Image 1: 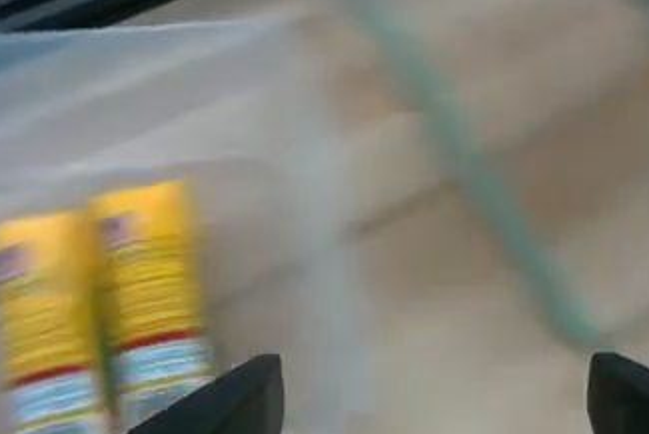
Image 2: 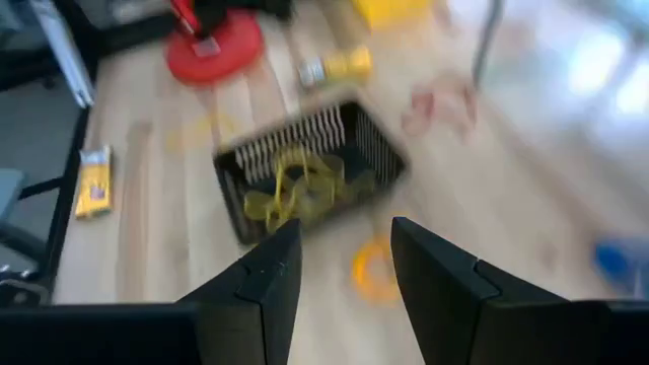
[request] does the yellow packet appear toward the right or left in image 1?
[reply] Left
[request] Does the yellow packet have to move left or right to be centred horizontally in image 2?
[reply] Right
